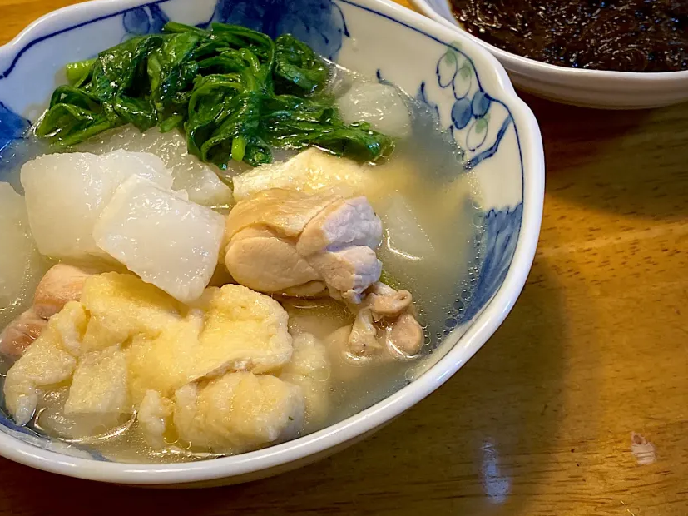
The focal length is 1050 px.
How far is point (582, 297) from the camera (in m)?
0.24
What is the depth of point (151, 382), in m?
0.20
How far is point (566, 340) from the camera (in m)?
0.23
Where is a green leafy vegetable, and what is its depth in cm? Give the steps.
Position in the image: (210, 95)
Edge pixels: (58, 87), (393, 142)
Apparent size = √((393 − 58)² + (142 − 87)²) = 339 px
Actual size ≈ 8.5 cm
Depth = focal length × actual size / apparent size = 1050 × 8.5 / 339 = 26.3 cm
